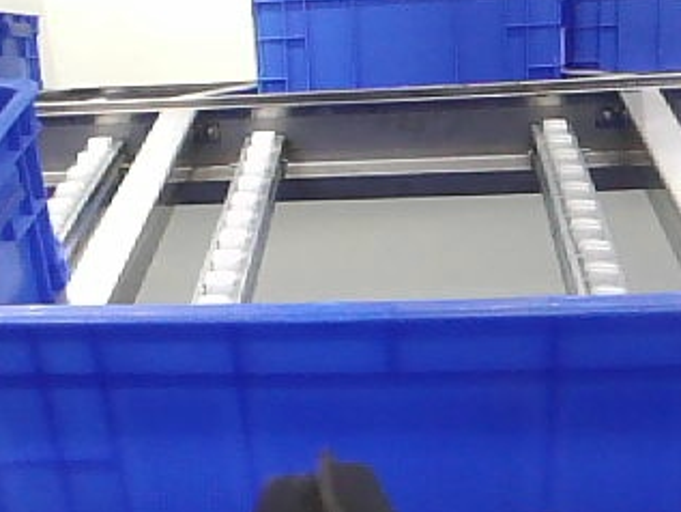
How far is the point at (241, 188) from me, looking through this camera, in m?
It's 0.961 metres away.
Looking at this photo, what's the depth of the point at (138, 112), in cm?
About 109.3 centimetres.
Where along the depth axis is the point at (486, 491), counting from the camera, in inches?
Somewhere near 19.3 inches.
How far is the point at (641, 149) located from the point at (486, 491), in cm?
It comes to 60.7 centimetres.
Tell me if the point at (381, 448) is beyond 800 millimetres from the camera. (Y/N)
N
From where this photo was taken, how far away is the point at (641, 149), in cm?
I'd say 101.5 centimetres.
